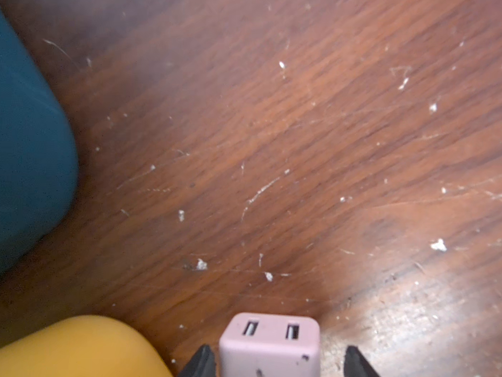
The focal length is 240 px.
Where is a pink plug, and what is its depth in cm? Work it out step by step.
Location: (268, 344)
Opposite edges: (220, 361), (319, 361)
Size in pixels = 319 - 220 = 99 px
Real size ≈ 3.4 cm
Distance = focal length * real size / size in pixels = 240 * 3.4 / 99 = 8.2 cm
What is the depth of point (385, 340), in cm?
10.6
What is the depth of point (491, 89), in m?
0.089
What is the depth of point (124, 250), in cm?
11.8
